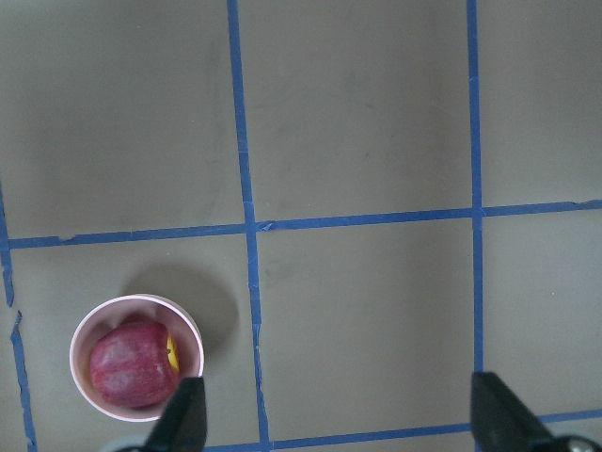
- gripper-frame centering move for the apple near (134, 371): 16.0 centimeters left, then 9.0 centimeters down.
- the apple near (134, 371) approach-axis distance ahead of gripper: 20.9 centimeters.
